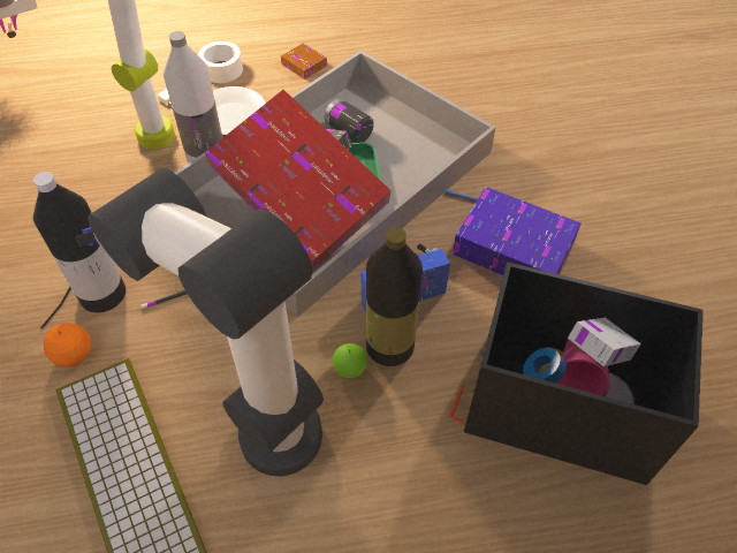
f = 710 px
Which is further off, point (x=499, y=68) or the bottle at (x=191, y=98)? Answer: Point (x=499, y=68).
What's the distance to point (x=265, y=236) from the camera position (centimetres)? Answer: 78 cm.
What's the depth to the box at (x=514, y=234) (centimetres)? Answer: 137 cm.
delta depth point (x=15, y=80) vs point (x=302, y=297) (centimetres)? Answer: 44 cm.
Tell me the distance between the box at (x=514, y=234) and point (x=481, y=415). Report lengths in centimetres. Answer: 40 cm.
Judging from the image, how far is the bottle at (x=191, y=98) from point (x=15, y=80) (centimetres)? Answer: 63 cm.
